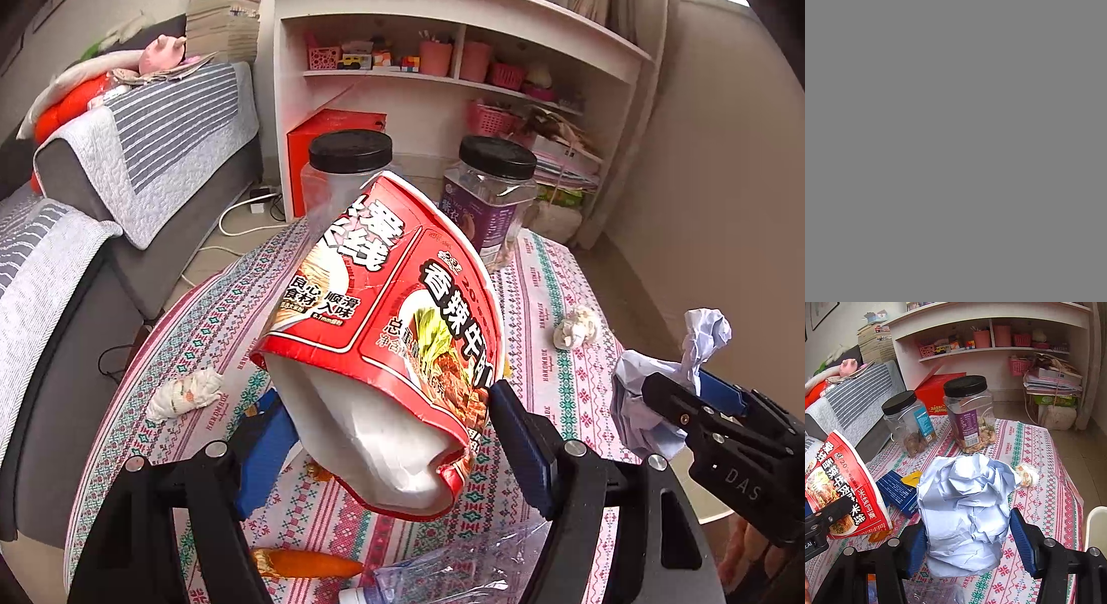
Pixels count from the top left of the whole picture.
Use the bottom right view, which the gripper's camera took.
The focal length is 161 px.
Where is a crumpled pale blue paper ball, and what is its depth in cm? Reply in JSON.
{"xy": [967, 510], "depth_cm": 9.8}
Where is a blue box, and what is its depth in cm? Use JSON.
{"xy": [897, 491], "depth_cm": 28.6}
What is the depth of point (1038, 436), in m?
0.405
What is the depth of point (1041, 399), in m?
0.732
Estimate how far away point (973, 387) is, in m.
0.280
